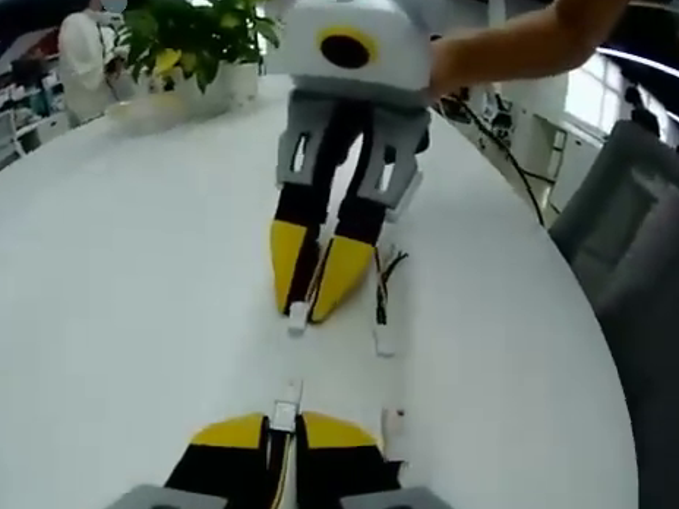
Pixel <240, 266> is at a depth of 0.20m.
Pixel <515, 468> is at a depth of 0.10m.
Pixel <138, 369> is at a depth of 0.13m.
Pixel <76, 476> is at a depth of 0.07m.
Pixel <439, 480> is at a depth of 0.10m.
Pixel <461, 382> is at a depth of 0.14m.
